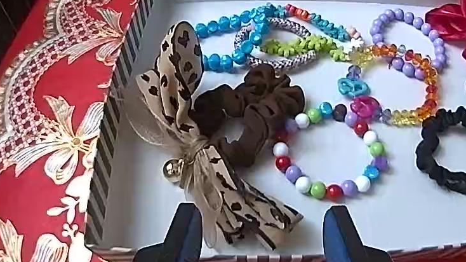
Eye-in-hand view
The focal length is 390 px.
Pushed sideways the short way to the frame's border, which border does the black scrunchie seen at (x=461, y=183) hit, right or left?
Right.
If the black scrunchie seen at (x=461, y=183) were knocked directly away from the spotted beige bow, would it slide toward the right or left edge of the picture?
Right.
